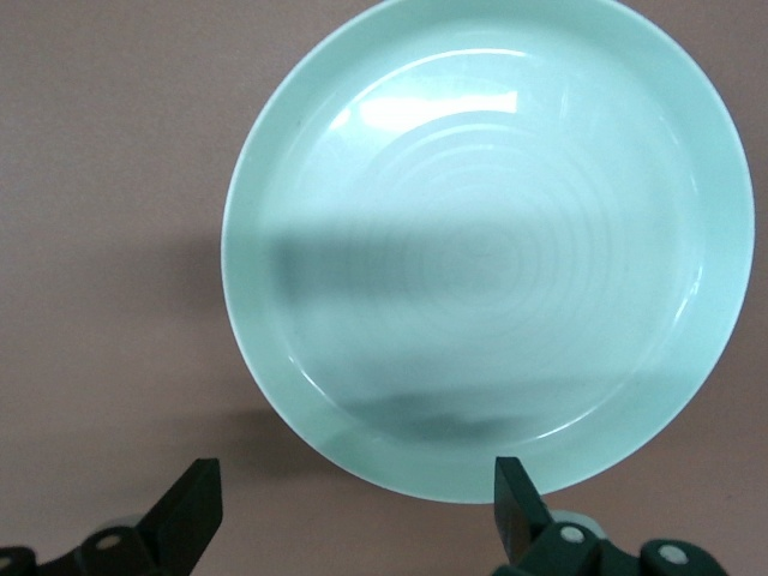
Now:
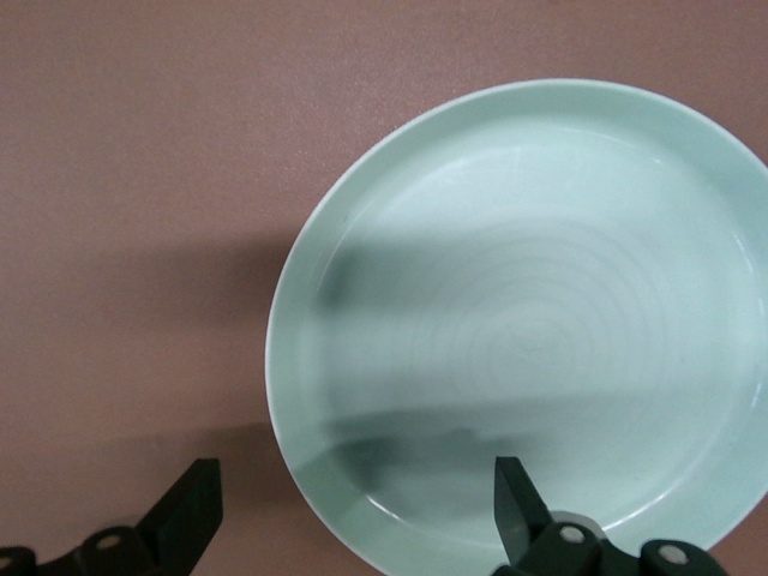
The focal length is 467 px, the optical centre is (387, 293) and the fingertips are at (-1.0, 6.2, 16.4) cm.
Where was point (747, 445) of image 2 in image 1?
[684, 346]
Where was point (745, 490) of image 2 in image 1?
[681, 389]
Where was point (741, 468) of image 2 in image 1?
[678, 368]
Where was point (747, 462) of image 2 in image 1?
[683, 362]
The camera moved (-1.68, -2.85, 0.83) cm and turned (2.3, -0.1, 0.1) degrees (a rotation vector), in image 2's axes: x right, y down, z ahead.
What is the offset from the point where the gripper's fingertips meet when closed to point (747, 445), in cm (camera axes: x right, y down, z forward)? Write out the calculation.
Match in image 1: (684, 346)
Lens distortion: small
Corrected for the turn = (684, 346) rotated by (-2.3, 0.1, -0.1) degrees = (687, 365)
Parallax in y = 365 - 445 = -80 px
Pixels from centre = 365 - 293 = 72 px
Depth = (focal length * move down - pixels from centre * move ahead) / parallax = (467 * (-2.85) - 72 * 0.83) / (-80) = (-1330.95 - 59.76) / (-80) = -1390.71 / (-80) = 17.4 cm
Right of the camera ≈ 13.6 cm
Down from the camera ≈ 5.8 cm
Offset = (right, down, depth) - fingertips = (13.6, 5.8, 17.4) - (-1.0, 6.2, 16.4) = (14.6, -0.4, 1.0) cm
Is that point where the fingertips would close? no
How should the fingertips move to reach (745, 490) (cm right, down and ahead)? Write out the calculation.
Match in image 1: (681, 389)
Lens distortion: small
Corrected for the turn = (681, 389) rotated by (-2.3, 0.1, -0.1) degrees = (685, 408)
Parallax in y = 408 - 490 = -82 px
Pixels from centre = 408 - 293 = 115 px
Depth = (focal length * move down - pixels from centre * move ahead) / parallax = (467 * (-2.85) - 115 * 0.83) / (-82) = (-1330.95 - 95.45) / (-82) = -1426.4 / (-82) = 17.4 cm
Right of the camera ≈ 13.5 cm
Down from the camera ≈ 7.4 cm
Offset = (right, down, depth) - fingertips = (13.5, 7.4, 17.4) - (-1.0, 6.2, 16.4) = (14.5, 1.2, 1.0) cm
Is that point where the fingertips would close? no
